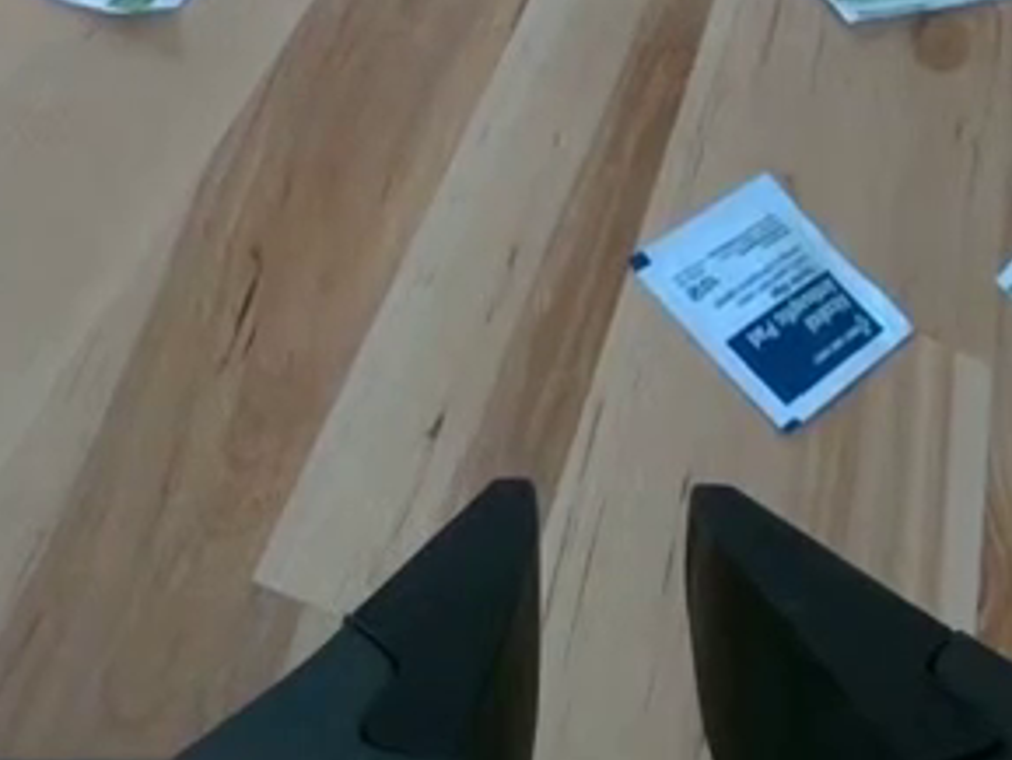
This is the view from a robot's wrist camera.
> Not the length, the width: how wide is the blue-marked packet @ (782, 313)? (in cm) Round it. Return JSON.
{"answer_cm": 5}
